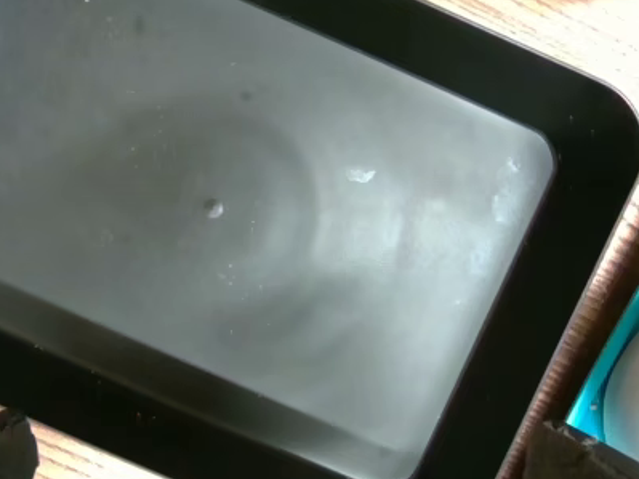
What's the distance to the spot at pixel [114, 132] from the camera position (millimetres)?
217 mm
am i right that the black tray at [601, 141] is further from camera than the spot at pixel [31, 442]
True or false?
True
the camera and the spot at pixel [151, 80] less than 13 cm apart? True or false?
False
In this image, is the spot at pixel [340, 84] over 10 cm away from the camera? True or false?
True
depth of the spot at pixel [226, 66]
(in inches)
8.6 in
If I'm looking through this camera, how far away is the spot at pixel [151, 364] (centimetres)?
22.0 cm
